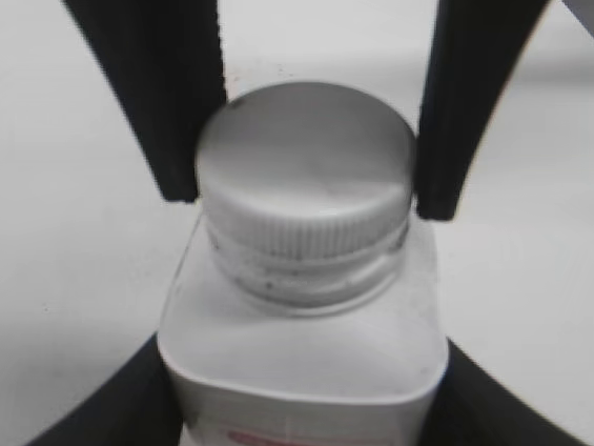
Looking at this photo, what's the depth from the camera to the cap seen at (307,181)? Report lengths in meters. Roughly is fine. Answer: 0.07 meters
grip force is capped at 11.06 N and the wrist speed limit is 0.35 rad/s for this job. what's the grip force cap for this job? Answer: 11.06 N
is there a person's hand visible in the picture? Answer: no, there's no hand in view.
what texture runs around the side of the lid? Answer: it has fine vertical ridges all the way around.
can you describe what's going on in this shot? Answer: a white bottle with a ridged screw-on cap is seen up close from above, with two dark gripper fingers on either side of the cap. more dark parts show near the bottom corners, and the background is a plain pale surface.
